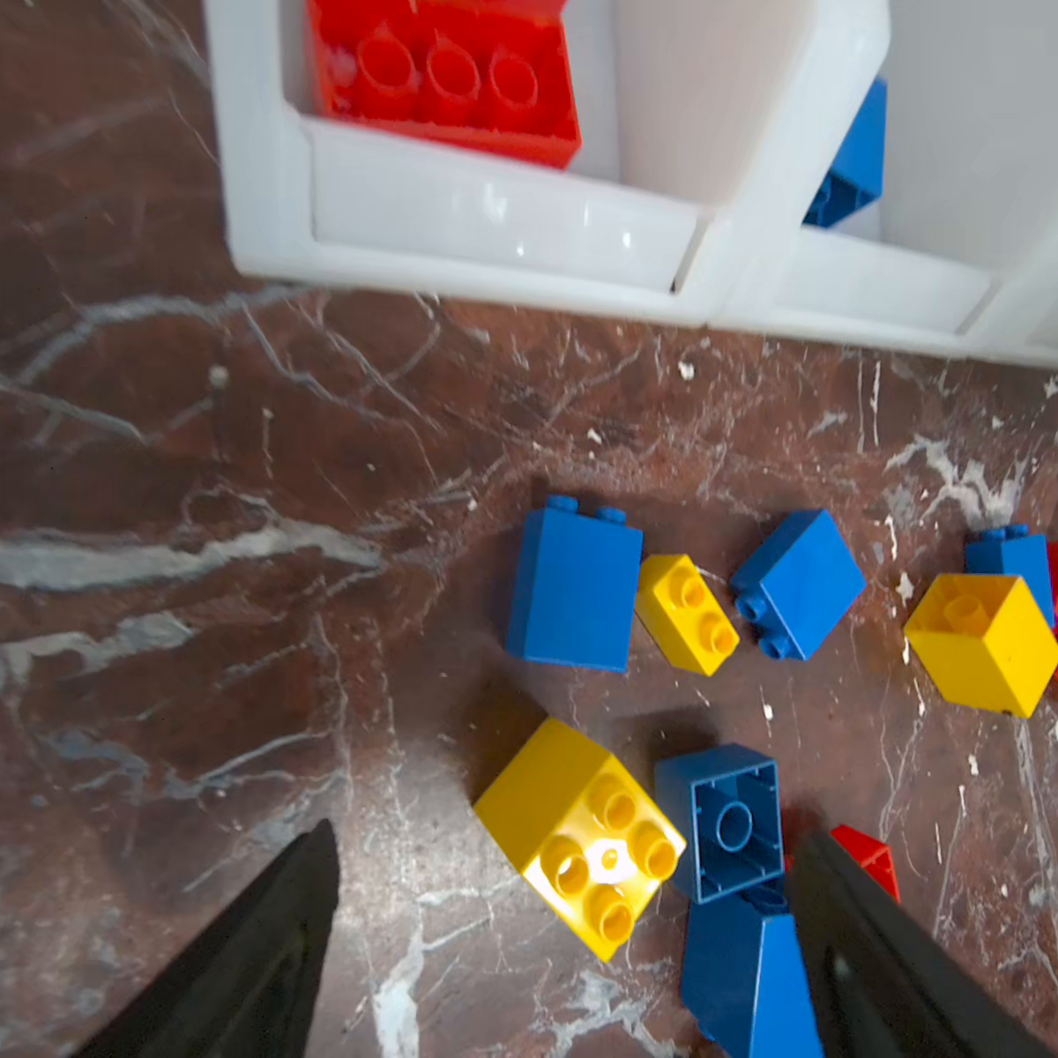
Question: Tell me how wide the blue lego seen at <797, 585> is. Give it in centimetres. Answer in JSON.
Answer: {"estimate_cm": 4.2}

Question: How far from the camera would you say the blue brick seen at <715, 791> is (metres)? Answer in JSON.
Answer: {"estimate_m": 0.179}

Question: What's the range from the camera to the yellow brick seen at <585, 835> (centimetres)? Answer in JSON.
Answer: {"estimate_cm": 13.4}

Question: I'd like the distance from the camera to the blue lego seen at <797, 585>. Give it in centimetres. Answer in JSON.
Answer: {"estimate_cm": 19.5}

